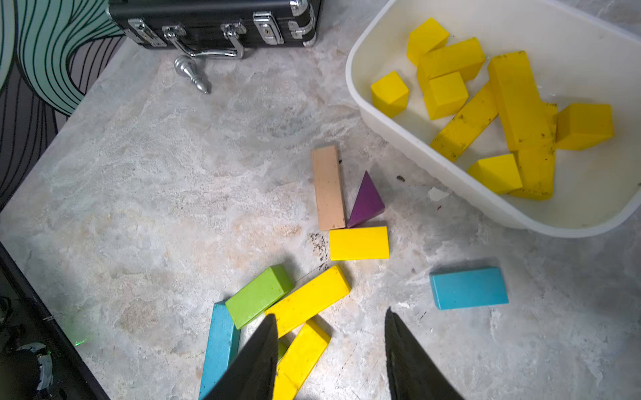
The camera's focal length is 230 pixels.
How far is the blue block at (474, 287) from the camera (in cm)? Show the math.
Physical size ≈ 6.2 cm
Endpoints: (433, 293), (504, 284)
Apparent size = √((504 − 433)² + (293 − 284)²) = 72 px
Depth = focal length × physical size / apparent size = 230 × 6.2 / 72 = 19.8 cm
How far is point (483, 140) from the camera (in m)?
0.239
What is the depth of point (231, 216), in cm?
28.4
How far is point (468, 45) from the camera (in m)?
0.233
